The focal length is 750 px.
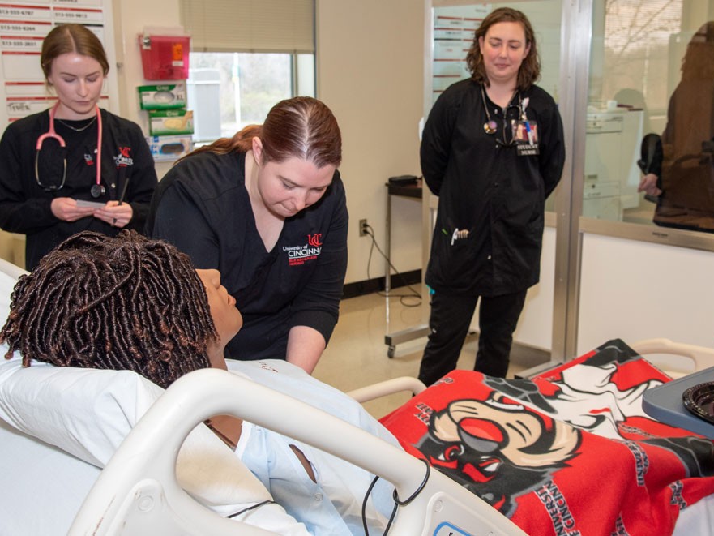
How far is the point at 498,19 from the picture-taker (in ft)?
8.35

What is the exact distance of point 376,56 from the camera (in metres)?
4.52

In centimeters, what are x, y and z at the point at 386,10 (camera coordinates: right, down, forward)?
(18, -155, 451)

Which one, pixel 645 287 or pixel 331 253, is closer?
pixel 331 253

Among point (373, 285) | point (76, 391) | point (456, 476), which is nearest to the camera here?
point (76, 391)

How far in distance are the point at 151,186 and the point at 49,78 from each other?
1.41 feet

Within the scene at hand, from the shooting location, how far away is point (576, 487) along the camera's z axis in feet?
4.52

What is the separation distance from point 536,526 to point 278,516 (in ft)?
2.03

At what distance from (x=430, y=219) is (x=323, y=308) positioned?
2.00 metres

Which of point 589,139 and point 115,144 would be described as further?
point 589,139

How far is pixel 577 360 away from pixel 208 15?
2671 millimetres

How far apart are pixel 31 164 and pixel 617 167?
7.51 feet

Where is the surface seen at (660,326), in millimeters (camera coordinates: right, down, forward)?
(1216, 234, 3021)

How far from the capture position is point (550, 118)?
263 cm

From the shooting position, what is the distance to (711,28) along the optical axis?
276 centimetres

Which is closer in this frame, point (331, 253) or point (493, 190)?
point (331, 253)

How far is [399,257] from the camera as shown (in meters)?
4.87

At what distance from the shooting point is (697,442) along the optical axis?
5.39 ft

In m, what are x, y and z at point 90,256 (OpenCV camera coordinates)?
(-0.36, -0.02, 0.99)

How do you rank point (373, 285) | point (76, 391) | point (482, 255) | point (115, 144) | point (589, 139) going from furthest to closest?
point (373, 285)
point (589, 139)
point (482, 255)
point (115, 144)
point (76, 391)

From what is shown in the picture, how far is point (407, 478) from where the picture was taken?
0.87m

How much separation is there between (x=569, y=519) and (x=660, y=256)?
1.88m

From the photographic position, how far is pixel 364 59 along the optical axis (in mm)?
4471
